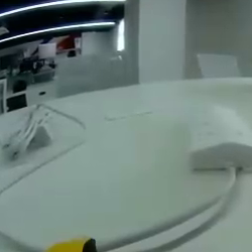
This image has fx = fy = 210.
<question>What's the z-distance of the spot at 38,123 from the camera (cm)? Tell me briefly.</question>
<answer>Maybe 37.8 centimeters.</answer>
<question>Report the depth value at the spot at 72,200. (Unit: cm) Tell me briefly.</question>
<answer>Looks like 18.1 centimeters.</answer>
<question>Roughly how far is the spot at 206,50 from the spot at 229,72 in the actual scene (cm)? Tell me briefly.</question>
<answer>Approximately 161.1 centimeters.</answer>
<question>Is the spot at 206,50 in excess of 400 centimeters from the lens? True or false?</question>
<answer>False.</answer>
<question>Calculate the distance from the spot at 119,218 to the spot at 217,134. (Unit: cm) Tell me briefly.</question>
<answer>roughly 15.0 centimeters</answer>
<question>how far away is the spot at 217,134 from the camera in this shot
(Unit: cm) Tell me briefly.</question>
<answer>About 23.2 centimeters from the camera.</answer>
